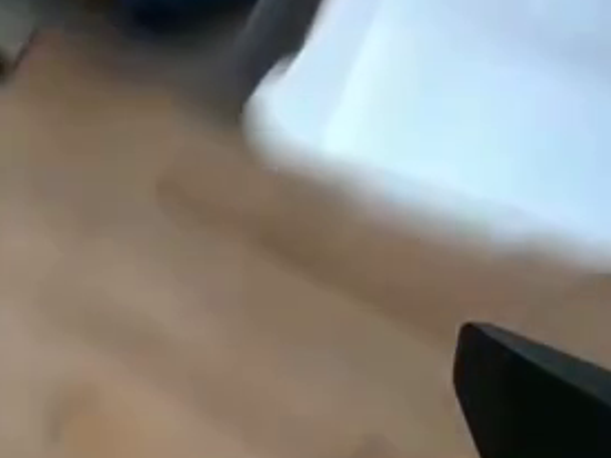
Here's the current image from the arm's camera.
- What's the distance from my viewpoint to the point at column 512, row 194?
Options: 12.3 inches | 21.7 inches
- 12.3 inches
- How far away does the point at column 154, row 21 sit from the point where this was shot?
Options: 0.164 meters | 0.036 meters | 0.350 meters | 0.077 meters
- 0.350 meters
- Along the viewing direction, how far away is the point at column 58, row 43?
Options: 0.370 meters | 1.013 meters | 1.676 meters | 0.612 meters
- 0.370 meters
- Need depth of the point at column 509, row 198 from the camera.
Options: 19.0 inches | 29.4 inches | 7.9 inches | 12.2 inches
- 12.2 inches
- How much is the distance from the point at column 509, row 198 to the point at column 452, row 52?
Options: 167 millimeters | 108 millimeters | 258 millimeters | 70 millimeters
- 70 millimeters
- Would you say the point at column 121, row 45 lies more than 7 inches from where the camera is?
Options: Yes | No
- Yes
